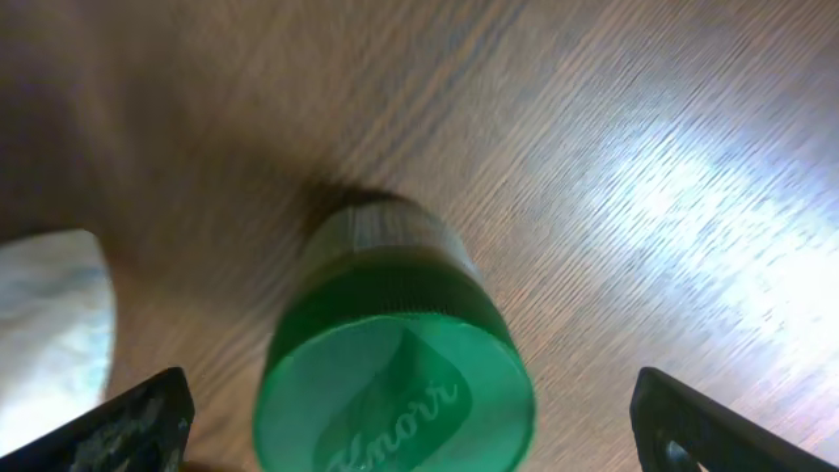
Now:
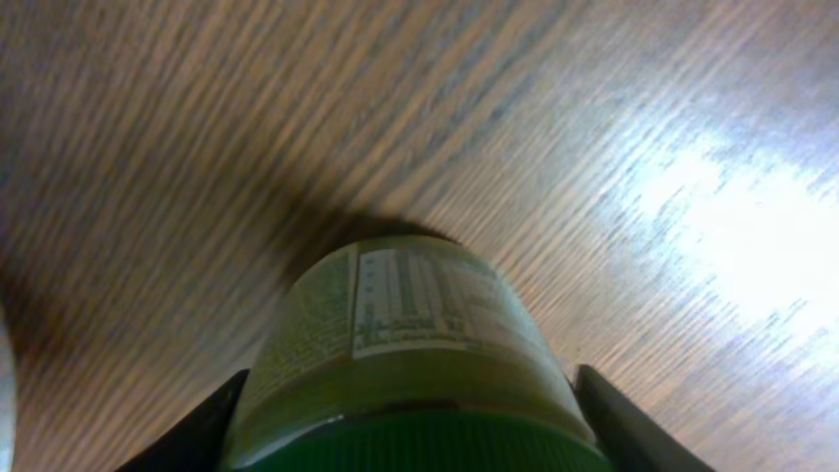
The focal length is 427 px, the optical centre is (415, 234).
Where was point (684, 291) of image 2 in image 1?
[567, 247]
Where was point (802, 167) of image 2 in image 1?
[634, 161]
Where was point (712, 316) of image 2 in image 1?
[589, 265]
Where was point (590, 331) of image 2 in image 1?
[505, 276]
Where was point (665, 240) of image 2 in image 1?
[550, 211]
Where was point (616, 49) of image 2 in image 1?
[504, 88]
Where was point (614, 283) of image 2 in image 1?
[518, 242]
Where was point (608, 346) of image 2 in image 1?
[519, 288]
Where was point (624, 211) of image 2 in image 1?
[520, 192]
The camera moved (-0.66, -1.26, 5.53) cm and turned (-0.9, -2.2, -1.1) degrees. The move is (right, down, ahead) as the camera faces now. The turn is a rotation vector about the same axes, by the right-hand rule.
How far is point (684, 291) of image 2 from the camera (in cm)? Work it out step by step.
Match in image 1: (567, 247)
Lens distortion: small
Without the rotation = (567, 247) rotated by (0.9, 2.2, 1.1) degrees = (585, 244)
Disparity in x = 585 - 684 = -99 px
Pixels from centre = 585 - 415 = 170 px
Depth = (focal length · move right - pixels from centre · move ahead) / disparity = (427 · (-0.66) - 170 · 5.53) / (-99) = (-281.82 - 940.1) / (-99) = -1221.92 / (-99) = 12.3 cm
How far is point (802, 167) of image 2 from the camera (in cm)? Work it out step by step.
Match in image 1: (634, 161)
Lens distortion: small
Without the rotation = (634, 161) rotated by (0.9, 2.2, 1.1) degrees = (657, 157)
Disparity in x = 657 - 802 = -145 px
Pixels from centre = 657 - 415 = 242 px
Depth = (focal length · move right - pixels from centre · move ahead) / disparity = (427 · (-0.66) - 242 · 5.53) / (-145) = (-281.82 - 1338.26) / (-145) = -1620.08 / (-145) = 11.2 cm
